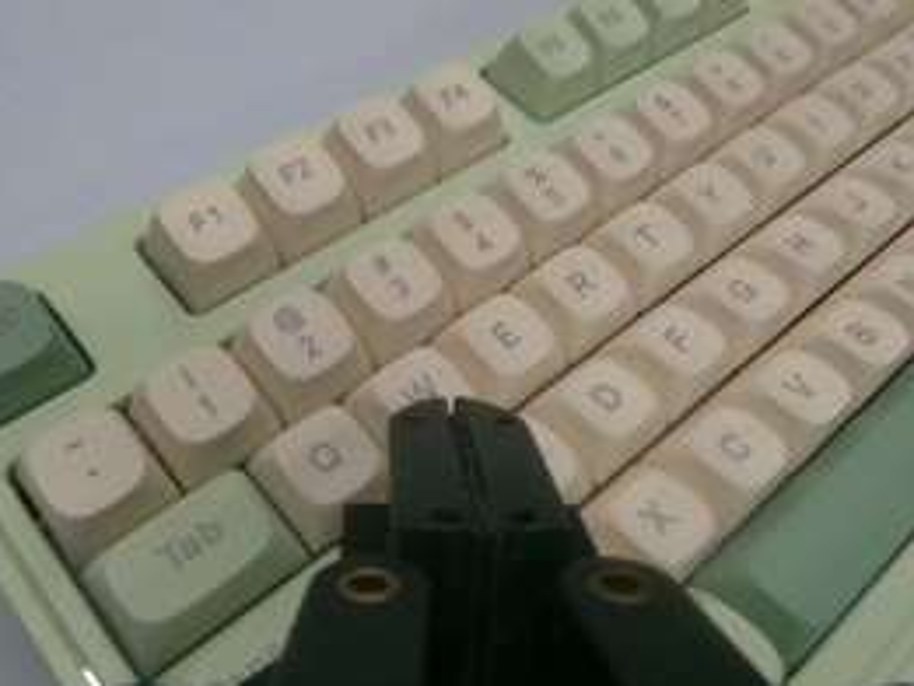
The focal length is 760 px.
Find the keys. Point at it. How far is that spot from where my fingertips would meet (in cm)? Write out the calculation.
Where the fingertips would meet: at (436, 471), depth: about 11.4 cm
Keys: at (541, 348), depth: about 12.7 cm
Forward = object depth - fingertip depth = 12.7 - 11.4 = 1.3 cm
Right of the fingertips: about 1.9 cm
Down from the fingertips: about -2.0 cm
Total distance = sqrt(forward^2 + right^2 + down^2) = sqrt(1.3^2 + 1.9^2 + (-2.0)^2) = 3.0 cm
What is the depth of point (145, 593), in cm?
10.1
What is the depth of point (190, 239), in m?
0.126
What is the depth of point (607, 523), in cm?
11.2
